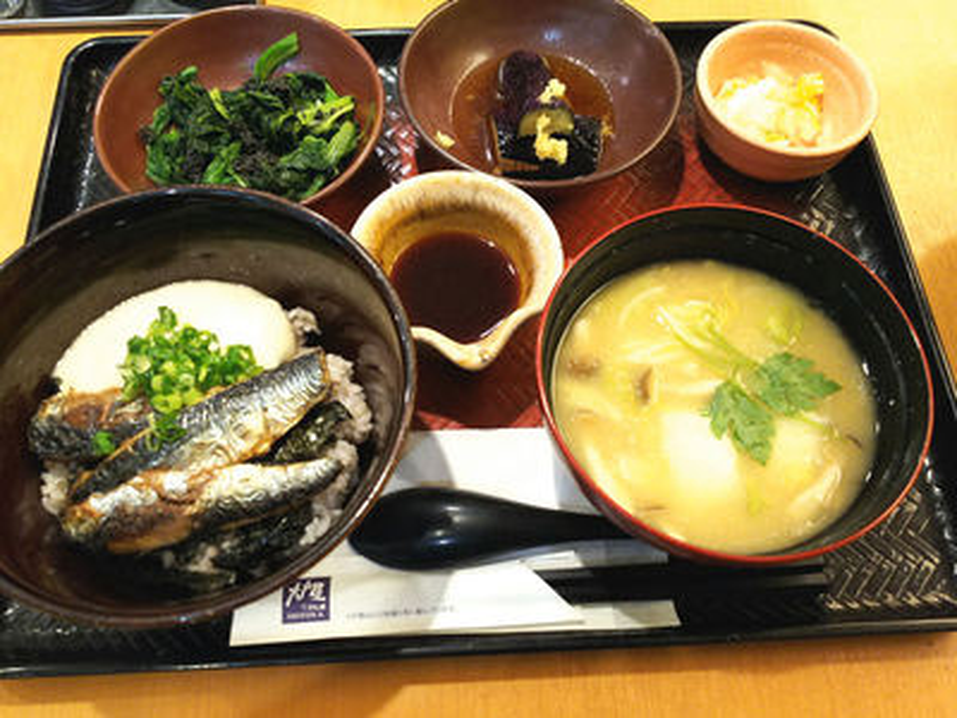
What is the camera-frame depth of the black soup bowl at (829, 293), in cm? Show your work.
Edge pixels: (537, 385), (932, 385)
Actual size parallel to the image plane ≈ 15.4 cm
Size in pixels = 932 - 537 = 395 px
Focal length ≈ 750 px
Distance from the camera = focal length * actual size / size in pixels = 750 * 15.4 / 395 = 29.2 cm
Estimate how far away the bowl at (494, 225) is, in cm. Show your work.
Edge pixels: (389, 186), (526, 323)
Actual size parallel to the image plane ≈ 8.3 cm
Size in pixels = sqrt((526 - 389)^2 + (323 - 186)^2) = 194 px
Distance from the camera = focal length * actual size / size in pixels = 750 * 8.3 / 194 = 32.1 cm
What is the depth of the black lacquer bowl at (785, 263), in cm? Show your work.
Edge pixels: (537, 384), (932, 384)
Actual size parallel to the image plane ≈ 15.4 cm
Size in pixels = 932 - 537 = 395 px
Distance from the camera = focal length * actual size / size in pixels = 750 * 15.4 / 395 = 29.2 cm
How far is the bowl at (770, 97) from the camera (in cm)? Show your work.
Edge pixels: (695, 100), (877, 100)
Actual size parallel to the image plane ≈ 8.9 cm
Size in pixels = 877 - 695 = 182 px
Distance from the camera = focal length * actual size / size in pixels = 750 * 8.9 / 182 = 36.7 cm
